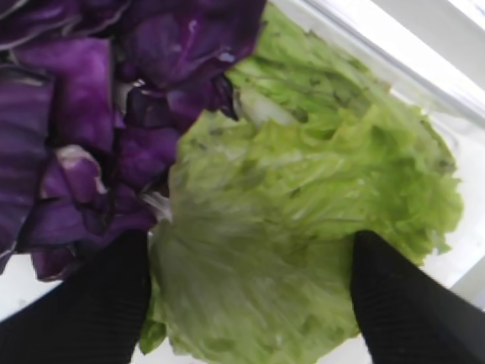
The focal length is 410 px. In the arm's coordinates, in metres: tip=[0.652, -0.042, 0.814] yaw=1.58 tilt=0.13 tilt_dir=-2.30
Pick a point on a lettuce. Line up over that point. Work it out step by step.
Lettuce: at (317, 205)
Where the gripper would land: (251, 263)
Error right in the picture ~ 0.017 m
Error up in the picture ~ 0.019 m
Picture right, in the arm's axes = (cos(yaw), sin(yaw)) = (cos(1.58), sin(1.58)) = (-0.009, 1.000)
Picture up, in the arm's axes = (-sin(yaw), cos(yaw)) = (-1.000, -0.009)
Move = error right * picture right + error up * picture up = 0.017 * (-0.009, 1.000) + 0.019 * (-1.000, -0.009) = (-0.019, 0.017) m
New position = tip + move = (0.652, -0.042) + (-0.019, 0.017) = (0.633, -0.025) m
Distance to move = sqrt((-0.019)**2 + 0.017**2) = 0.025 m
Lined up before the move (within 0.02 m)? 0.025 >= 0.02, so no
